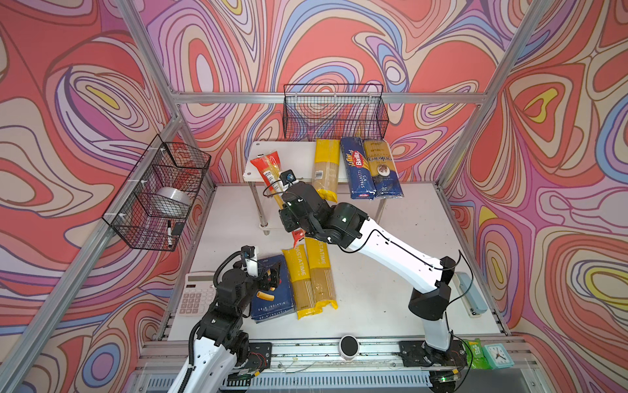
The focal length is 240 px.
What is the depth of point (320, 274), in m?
0.896
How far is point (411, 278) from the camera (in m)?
0.473
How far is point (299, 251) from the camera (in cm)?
95.7
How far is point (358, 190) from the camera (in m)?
0.684
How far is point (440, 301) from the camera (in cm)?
44.7
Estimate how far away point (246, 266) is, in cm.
66.6
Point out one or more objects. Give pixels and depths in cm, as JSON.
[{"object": "blue Barilla spaghetti box", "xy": [362, 186], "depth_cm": 69.1}, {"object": "blue clear spaghetti bag", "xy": [387, 185], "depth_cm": 70.6}, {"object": "round black white sensor", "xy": [349, 345], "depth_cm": 72.4}]
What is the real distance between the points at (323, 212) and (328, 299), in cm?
45.1
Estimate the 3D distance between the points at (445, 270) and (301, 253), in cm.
58.1
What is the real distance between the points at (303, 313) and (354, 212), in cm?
49.5
